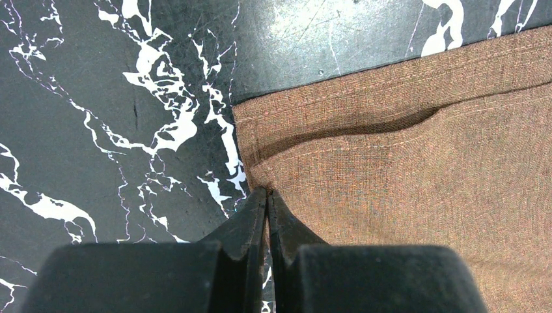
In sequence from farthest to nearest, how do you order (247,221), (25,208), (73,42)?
(25,208)
(73,42)
(247,221)

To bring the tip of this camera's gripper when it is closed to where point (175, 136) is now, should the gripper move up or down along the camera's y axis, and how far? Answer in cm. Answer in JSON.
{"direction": "up", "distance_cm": 2.9}

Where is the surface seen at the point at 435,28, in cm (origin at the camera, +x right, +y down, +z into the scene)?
(8.0, -6.3, 13.5)

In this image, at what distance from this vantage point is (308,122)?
146mm

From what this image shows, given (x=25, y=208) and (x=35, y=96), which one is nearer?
(x=35, y=96)

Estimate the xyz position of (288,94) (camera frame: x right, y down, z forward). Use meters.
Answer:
(0.009, -0.032, 0.139)

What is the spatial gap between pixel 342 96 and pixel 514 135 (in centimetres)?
11.0

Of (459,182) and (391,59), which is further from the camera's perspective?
(459,182)

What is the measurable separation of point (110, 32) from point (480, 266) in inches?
11.16

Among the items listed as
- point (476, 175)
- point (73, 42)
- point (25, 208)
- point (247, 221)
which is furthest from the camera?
point (476, 175)

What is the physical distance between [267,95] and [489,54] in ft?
0.380

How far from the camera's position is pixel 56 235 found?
0.158 meters

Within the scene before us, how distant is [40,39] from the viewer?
11.8 centimetres

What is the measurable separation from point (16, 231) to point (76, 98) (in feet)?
0.291

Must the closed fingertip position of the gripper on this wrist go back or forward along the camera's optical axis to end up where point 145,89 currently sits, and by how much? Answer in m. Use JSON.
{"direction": "back", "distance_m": 0.018}

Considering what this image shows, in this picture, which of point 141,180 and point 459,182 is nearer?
point 141,180

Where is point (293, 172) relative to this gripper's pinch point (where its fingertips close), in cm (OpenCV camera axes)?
(1.5, -1.0, 0.5)

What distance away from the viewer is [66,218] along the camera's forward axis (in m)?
0.154

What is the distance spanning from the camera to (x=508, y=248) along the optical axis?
0.682 ft

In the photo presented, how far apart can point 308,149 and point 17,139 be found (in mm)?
142

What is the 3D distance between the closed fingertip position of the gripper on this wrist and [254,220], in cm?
5.2

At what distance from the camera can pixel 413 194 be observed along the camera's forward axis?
0.561 ft

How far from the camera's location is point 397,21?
0.432 ft

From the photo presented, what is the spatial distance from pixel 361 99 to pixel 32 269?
21.3 cm

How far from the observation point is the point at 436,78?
14.4 cm

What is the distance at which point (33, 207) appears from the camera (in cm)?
14.9

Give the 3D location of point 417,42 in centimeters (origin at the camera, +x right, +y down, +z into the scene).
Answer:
(7.2, -5.7, 13.7)
